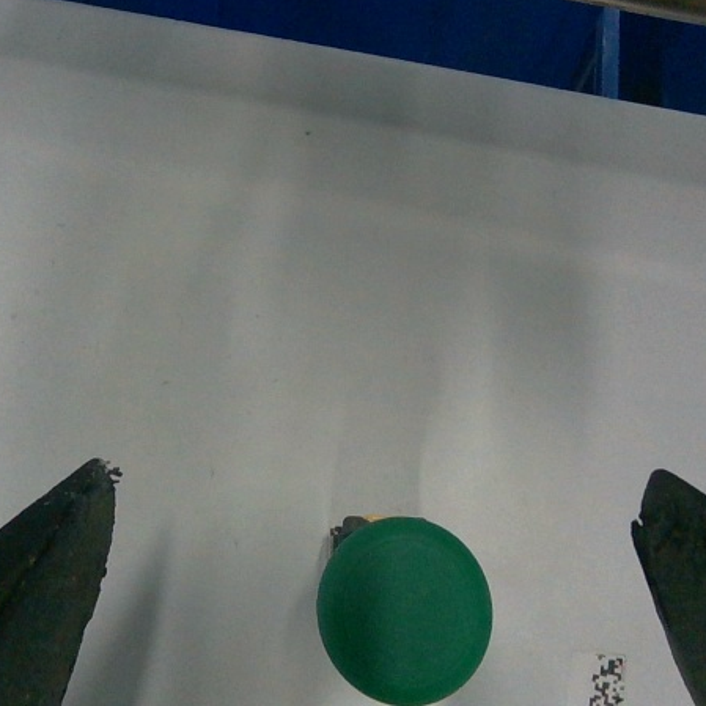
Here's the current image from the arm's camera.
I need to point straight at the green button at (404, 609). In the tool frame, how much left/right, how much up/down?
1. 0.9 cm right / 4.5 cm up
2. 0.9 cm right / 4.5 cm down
2
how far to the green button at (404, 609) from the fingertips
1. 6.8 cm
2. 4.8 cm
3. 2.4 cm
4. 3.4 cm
2
